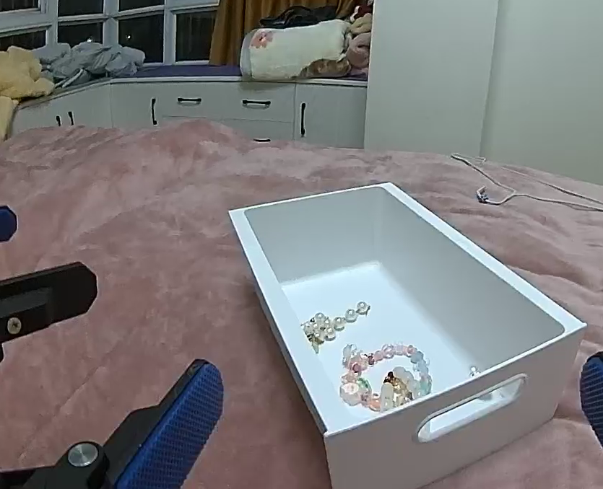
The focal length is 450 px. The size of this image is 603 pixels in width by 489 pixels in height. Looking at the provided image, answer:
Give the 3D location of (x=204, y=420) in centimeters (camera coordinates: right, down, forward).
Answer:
(-2.7, 4.5, 10.7)

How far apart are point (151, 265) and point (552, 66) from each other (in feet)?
4.174

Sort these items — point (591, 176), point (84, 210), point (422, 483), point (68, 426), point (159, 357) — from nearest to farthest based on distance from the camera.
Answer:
point (422, 483) < point (68, 426) < point (159, 357) < point (84, 210) < point (591, 176)

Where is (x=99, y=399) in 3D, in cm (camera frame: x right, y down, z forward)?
(-17.9, 13.0, 33.7)

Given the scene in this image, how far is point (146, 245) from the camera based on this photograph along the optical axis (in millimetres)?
538

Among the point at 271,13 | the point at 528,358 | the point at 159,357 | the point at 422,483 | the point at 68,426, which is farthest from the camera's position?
the point at 271,13

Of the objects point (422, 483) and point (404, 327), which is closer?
point (422, 483)

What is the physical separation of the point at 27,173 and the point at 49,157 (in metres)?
0.082

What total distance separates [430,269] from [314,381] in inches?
8.41

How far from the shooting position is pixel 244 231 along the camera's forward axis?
1.327 ft

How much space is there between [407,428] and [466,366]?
163 millimetres

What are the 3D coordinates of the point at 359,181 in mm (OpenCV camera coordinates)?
(96, -106, 735)

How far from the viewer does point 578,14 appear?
1.035m

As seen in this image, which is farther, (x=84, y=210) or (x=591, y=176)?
(x=591, y=176)

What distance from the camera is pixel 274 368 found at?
37.7cm

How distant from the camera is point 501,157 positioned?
1320mm

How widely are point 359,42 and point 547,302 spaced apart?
158.0cm

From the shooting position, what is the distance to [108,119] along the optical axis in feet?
6.946

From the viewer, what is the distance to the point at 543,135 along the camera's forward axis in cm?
124.2

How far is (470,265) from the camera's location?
345 millimetres

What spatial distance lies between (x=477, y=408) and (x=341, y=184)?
0.511m

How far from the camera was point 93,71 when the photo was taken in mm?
1993

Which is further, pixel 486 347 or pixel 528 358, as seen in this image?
pixel 486 347
